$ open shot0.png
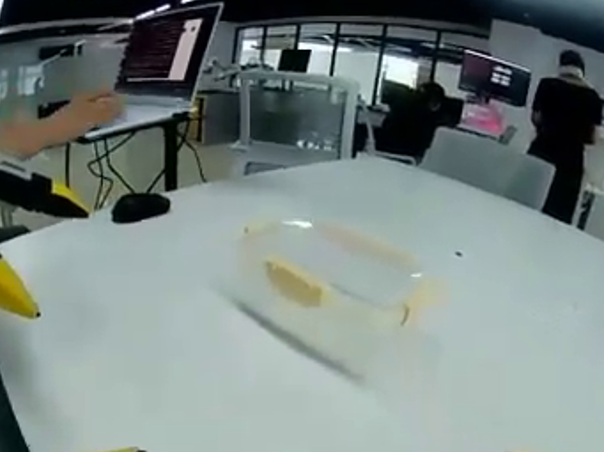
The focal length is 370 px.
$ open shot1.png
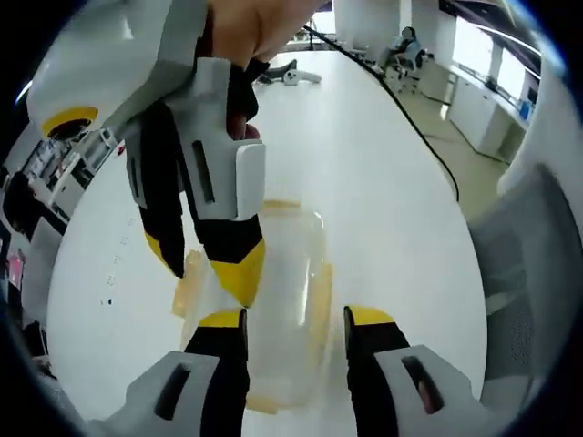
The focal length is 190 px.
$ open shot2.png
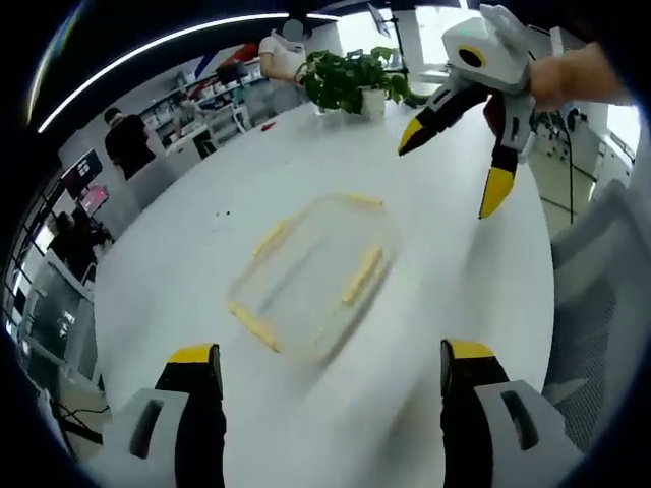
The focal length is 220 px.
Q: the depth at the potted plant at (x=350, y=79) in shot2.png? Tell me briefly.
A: Around 51.1 cm.
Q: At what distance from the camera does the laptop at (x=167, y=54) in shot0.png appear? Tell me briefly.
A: It's 75.5 cm away.
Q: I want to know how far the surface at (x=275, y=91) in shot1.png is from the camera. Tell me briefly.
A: The surface at (x=275, y=91) in shot1.png sits about 53.4 cm away.
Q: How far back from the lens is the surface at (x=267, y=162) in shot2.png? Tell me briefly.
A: Looks like 56.2 cm.
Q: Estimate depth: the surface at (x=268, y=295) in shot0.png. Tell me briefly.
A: I'd say 39.4 cm.
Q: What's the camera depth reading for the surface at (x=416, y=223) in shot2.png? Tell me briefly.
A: Somewhere near 29.6 cm.
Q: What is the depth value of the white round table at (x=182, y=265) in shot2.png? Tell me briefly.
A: Roughly 34.3 cm.
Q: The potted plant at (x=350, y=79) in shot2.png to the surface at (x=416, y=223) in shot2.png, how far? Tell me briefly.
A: That's roughly 51.8 cm.
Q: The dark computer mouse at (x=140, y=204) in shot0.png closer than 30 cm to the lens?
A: No.
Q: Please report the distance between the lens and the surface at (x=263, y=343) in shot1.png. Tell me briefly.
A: It's 17.1 cm away.
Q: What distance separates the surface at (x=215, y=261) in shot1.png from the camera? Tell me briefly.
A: Looks like 9.1 cm.
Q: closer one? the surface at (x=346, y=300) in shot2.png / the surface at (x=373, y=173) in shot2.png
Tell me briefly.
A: The closer one is the surface at (x=346, y=300) in shot2.png.
